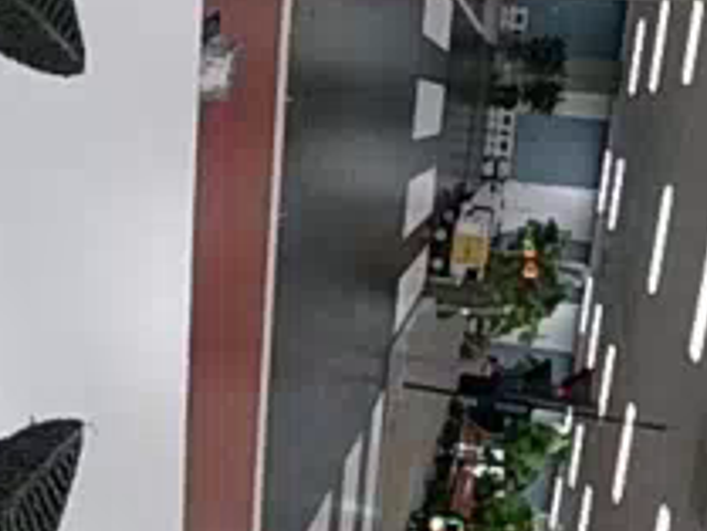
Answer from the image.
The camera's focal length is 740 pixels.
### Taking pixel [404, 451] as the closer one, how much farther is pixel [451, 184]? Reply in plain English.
It's 2.04m deeper.

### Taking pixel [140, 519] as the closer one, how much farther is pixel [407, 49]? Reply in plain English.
It's 5.37m deeper.

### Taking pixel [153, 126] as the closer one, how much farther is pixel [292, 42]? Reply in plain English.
It's 2.78m deeper.

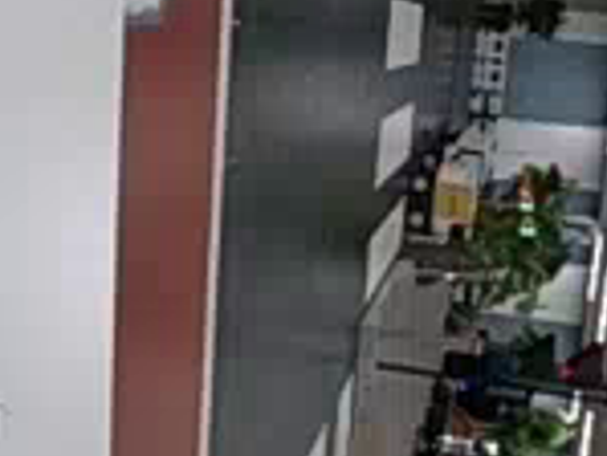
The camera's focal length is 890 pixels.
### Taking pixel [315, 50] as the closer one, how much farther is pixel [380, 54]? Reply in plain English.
It's 1.89m deeper.

